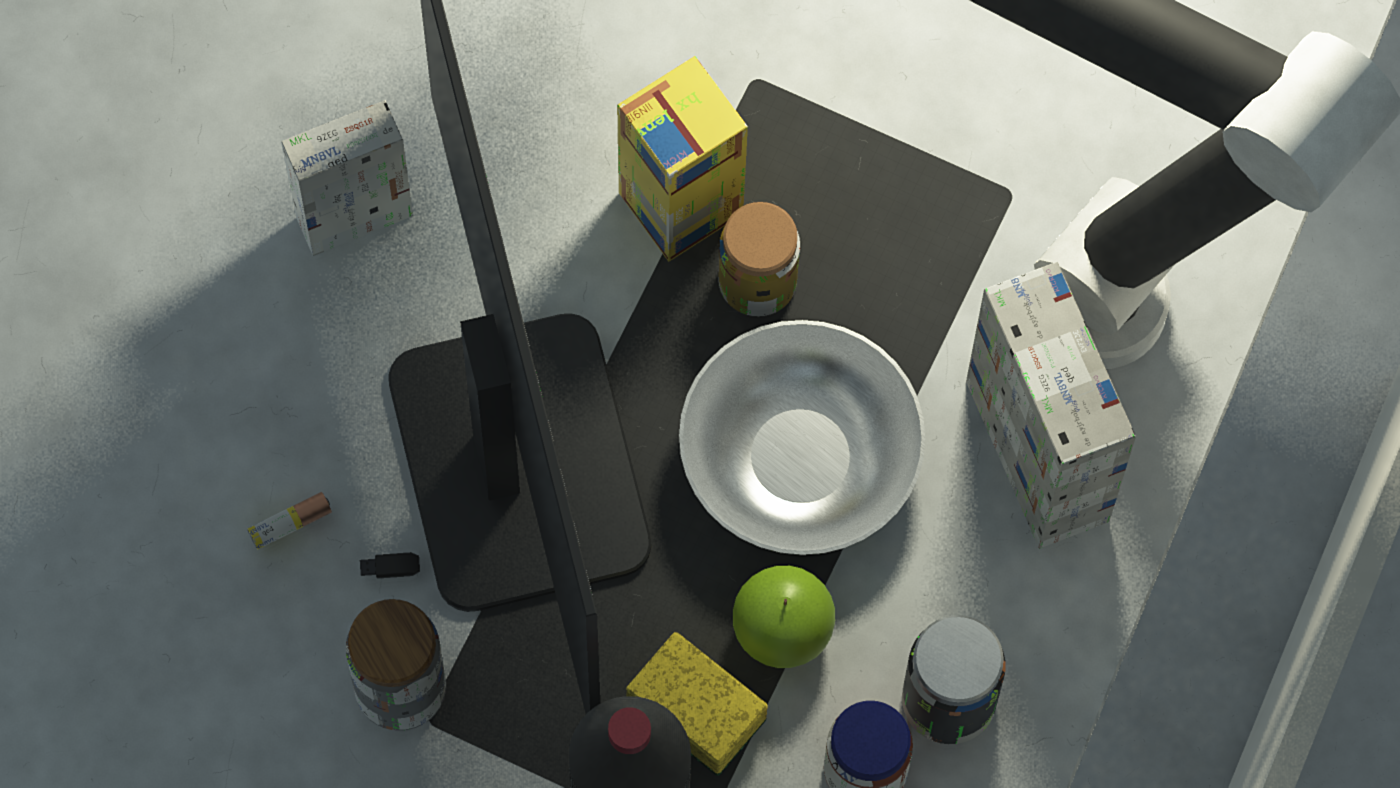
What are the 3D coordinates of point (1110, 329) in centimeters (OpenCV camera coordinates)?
(31.5, -5.0, 368.3)

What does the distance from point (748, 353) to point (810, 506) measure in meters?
0.129

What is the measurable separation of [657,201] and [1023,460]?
1.143 feet

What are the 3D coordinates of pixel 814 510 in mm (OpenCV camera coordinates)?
(89, 91, 3741)

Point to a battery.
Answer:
(289, 520)

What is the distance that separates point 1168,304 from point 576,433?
0.476 metres

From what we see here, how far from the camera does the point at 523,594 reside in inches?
146.15

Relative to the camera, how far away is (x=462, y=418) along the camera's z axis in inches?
147.92

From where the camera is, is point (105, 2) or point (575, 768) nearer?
point (575, 768)

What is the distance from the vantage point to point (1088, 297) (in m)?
3.661

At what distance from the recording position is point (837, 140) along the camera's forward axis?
3845 millimetres

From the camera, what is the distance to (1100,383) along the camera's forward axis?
355.3cm

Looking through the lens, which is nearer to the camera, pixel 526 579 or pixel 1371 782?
pixel 526 579

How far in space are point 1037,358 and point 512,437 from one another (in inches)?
15.68

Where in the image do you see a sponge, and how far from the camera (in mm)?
(701, 701), 3655 mm

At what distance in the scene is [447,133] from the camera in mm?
3587

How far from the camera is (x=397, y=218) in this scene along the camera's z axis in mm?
3811

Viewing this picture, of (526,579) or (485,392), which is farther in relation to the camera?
(526,579)

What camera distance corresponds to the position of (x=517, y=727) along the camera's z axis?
3.689m
